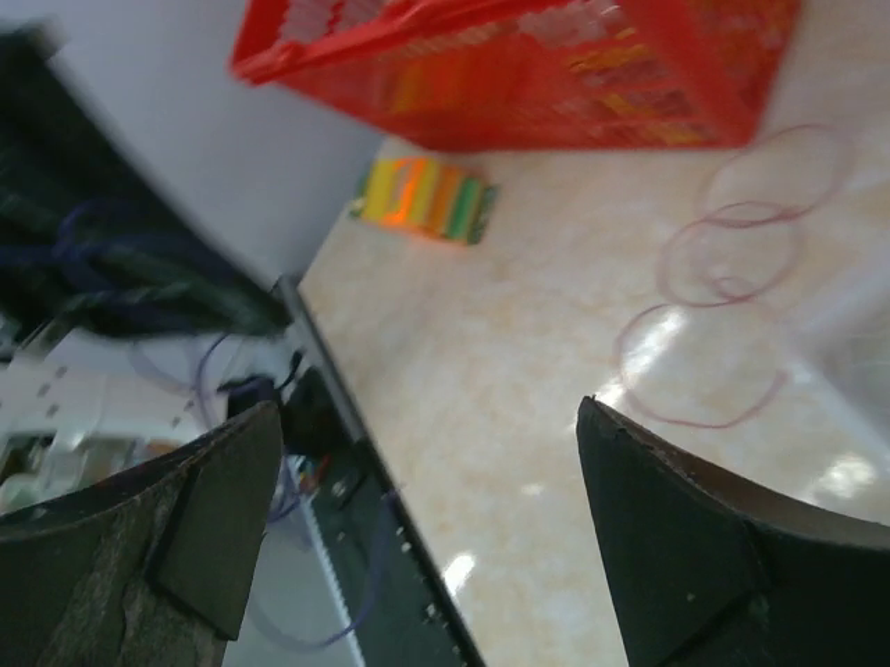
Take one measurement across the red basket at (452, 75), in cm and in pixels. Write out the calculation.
Actual span ≈ 44.1 cm
Opposite edges: (237, 75), (773, 75)
Span in the image = 773 - 237 = 536 px
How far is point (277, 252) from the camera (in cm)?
84.8
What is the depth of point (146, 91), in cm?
63.8
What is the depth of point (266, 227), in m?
0.813
